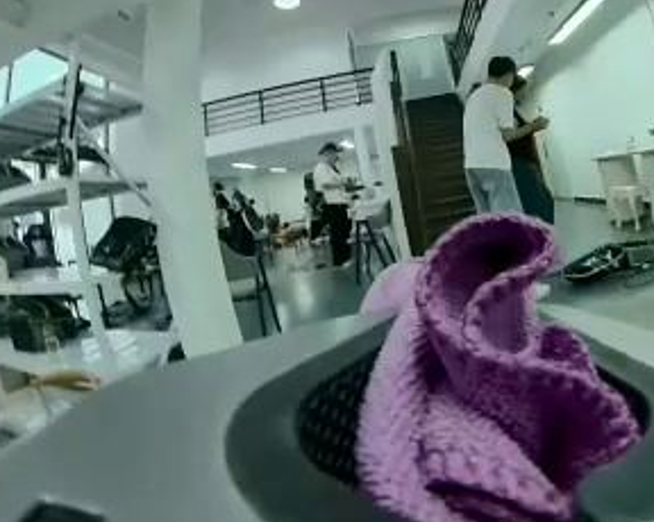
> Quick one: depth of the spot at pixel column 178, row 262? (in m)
Roughly 1.820 m.
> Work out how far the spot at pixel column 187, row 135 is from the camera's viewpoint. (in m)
It's about 1.794 m away.
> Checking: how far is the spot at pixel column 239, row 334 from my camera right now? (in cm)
Looks like 206.9 cm.
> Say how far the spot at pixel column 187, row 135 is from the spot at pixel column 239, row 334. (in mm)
Roughly 1074 mm in a straight line.
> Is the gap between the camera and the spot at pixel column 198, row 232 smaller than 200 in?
yes
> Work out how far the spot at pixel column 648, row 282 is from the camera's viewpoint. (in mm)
1452 mm or so.
